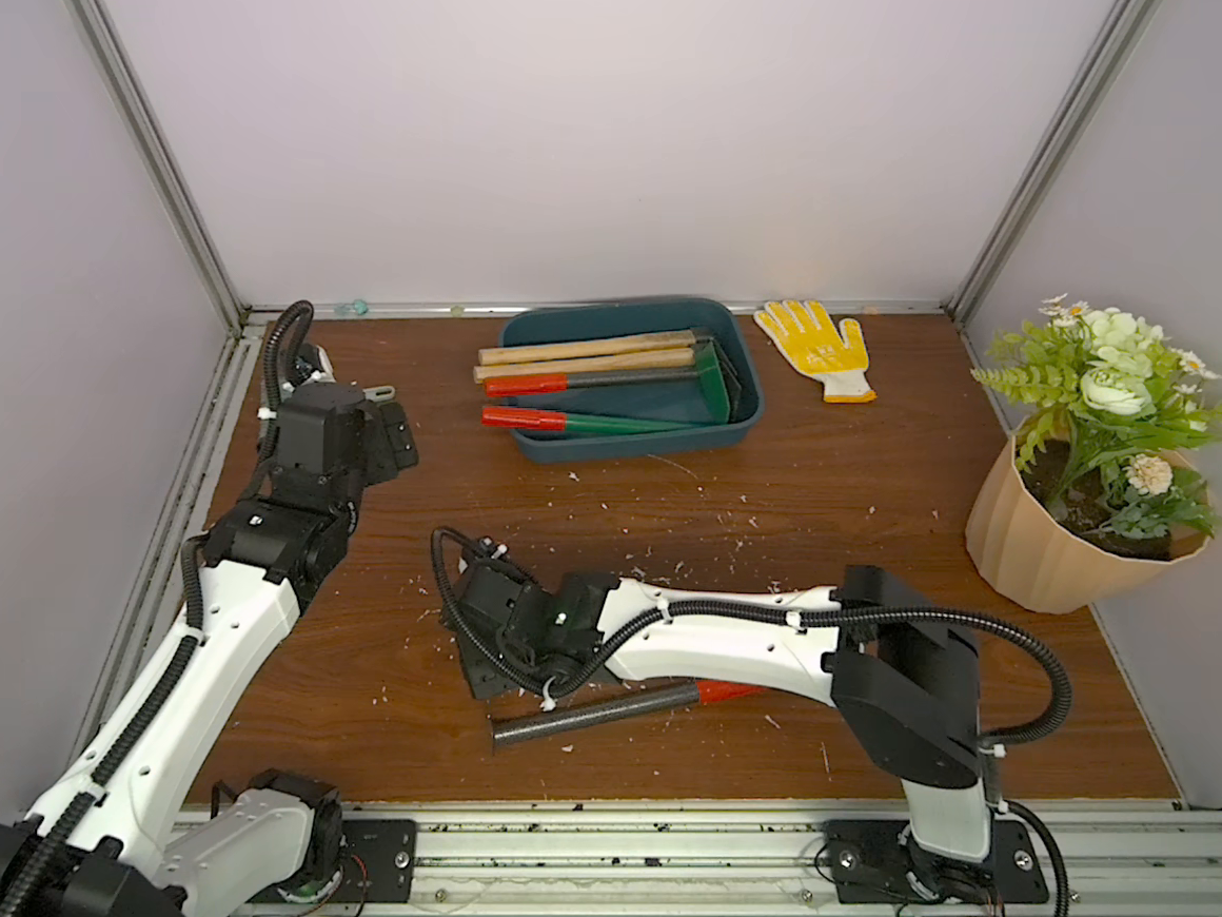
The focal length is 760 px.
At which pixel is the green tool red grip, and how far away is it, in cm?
(714, 395), 105.3 cm
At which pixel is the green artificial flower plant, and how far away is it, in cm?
(1110, 415), 73.8 cm
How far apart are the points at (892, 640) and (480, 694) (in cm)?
38.1
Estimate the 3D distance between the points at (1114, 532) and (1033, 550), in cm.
9.5
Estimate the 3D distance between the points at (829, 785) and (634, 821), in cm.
20.7
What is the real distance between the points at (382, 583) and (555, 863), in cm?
36.2
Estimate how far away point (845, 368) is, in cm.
114.5
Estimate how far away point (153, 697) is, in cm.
45.0
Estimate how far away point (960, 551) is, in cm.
95.8
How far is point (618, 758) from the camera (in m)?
0.811
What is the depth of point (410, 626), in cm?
91.0
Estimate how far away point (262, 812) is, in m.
0.609
